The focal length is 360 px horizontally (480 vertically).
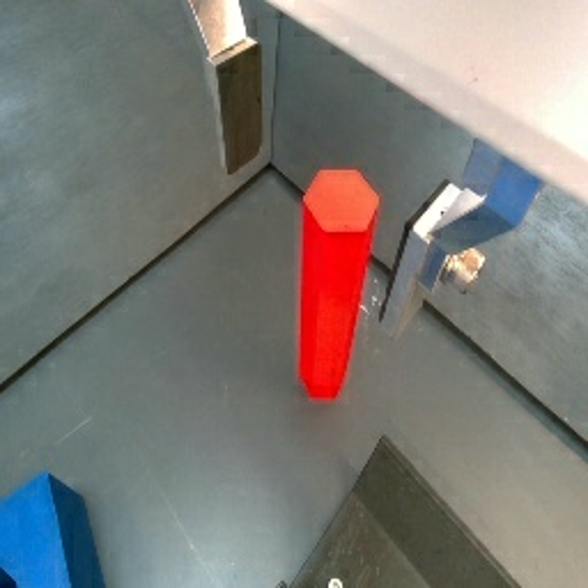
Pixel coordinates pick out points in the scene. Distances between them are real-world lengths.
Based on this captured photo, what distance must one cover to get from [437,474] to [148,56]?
15.15 inches

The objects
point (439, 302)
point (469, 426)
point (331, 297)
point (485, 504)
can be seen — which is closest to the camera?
point (331, 297)

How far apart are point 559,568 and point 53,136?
0.468 metres

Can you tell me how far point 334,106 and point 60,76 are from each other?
0.259 m

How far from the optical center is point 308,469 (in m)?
0.277

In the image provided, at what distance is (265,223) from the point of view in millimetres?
396

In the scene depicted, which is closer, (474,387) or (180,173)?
(474,387)

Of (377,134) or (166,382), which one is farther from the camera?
(377,134)

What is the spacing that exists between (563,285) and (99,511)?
0.380m

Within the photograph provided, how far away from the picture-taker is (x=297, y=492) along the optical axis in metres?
0.270

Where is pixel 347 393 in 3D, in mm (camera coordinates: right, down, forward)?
(52, 62, 305)

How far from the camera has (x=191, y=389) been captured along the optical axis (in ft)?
1.009

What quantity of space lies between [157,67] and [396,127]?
0.240 m

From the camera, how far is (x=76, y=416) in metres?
0.297

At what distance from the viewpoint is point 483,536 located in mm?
255

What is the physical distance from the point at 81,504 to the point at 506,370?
1.129ft

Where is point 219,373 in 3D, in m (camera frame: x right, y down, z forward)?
(-0.059, 0.050, 0.314)

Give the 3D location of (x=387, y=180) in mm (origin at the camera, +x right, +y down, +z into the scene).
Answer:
(99, -86, 356)

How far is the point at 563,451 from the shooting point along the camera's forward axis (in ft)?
0.924

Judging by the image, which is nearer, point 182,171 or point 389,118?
point 389,118

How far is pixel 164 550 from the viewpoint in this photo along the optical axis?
253mm

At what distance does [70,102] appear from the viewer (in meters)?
0.319

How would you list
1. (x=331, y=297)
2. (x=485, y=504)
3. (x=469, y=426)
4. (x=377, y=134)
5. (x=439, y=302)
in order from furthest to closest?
(x=377, y=134) → (x=439, y=302) → (x=469, y=426) → (x=485, y=504) → (x=331, y=297)
